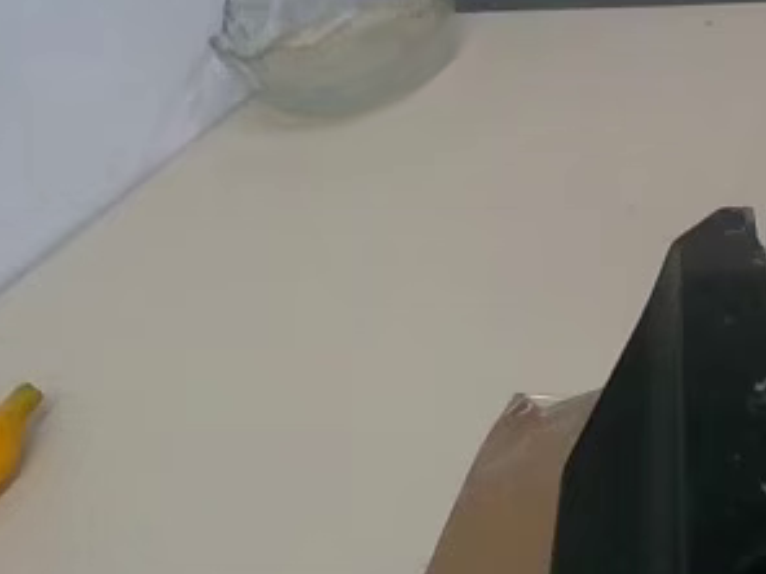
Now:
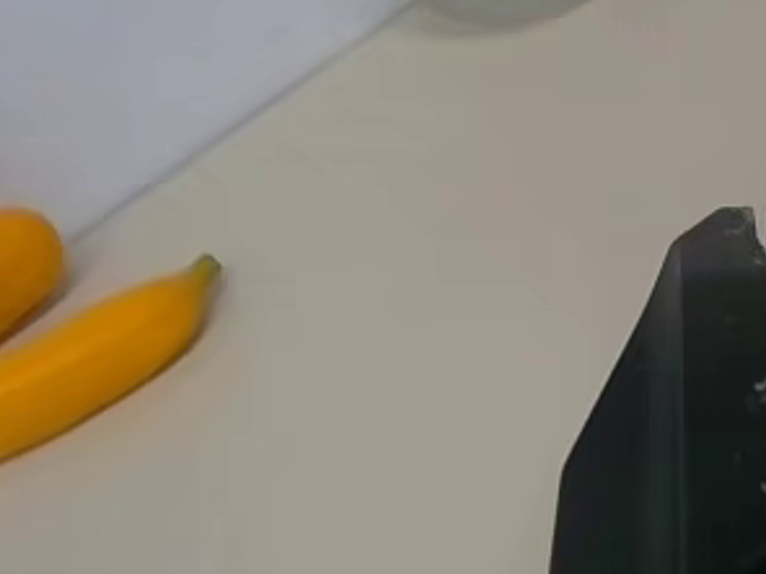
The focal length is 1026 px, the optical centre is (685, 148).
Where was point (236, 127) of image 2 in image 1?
[62, 244]
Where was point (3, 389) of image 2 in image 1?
out of view
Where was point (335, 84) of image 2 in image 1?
[166, 189]
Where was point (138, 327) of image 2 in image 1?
out of view
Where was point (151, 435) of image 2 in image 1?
out of view
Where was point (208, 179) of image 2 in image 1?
[30, 302]
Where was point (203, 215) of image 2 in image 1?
[24, 342]
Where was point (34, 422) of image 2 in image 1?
out of view
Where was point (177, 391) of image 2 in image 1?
out of view
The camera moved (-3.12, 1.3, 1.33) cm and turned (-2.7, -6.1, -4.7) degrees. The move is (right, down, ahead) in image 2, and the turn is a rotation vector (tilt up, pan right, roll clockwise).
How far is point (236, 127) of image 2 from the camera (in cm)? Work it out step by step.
Match in image 1: (62, 244)
Lens distortion: too large to triangulate
Depth ~ 64.2 cm
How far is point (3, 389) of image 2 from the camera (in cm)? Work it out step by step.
Match in image 1: out of view, so can't triangulate
Depth ~ 41.4 cm
